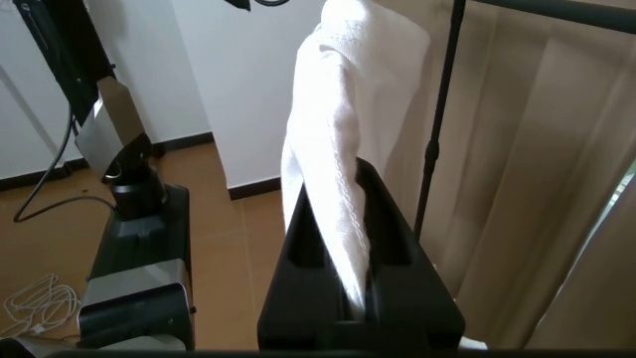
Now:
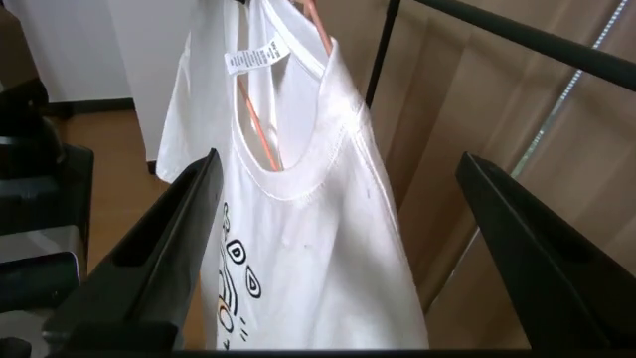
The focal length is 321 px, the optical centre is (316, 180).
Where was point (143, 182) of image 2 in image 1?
[228, 208]
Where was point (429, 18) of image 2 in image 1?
[500, 14]
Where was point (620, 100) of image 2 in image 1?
out of view
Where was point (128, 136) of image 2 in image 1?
[211, 167]
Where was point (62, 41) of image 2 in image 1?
[154, 91]
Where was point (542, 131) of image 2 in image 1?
out of view
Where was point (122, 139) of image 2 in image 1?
[206, 170]
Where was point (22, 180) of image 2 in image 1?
[138, 220]
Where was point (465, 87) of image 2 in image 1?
[552, 81]
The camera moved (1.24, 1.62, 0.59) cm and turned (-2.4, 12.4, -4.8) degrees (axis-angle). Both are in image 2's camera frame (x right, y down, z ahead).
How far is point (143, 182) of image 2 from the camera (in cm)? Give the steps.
Match in image 1: (228, 208)
Lens distortion: small
Corrected for the turn = (228, 208) rotated by (2.4, -12.4, 4.8) degrees = (146, 185)
Shift in x = 146 − 143 = 3 px, too small to triangulate
Depth by eye ≈ 179.6 cm
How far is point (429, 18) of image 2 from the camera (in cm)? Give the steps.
Match in image 1: (500, 14)
Lens distortion: small
Corrected for the turn = (500, 14) rotated by (2.4, -12.4, 4.8) degrees = (432, 26)
Shift in y = 26 − 18 = 8 px, too small to triangulate
Depth by eye ≈ 78.0 cm
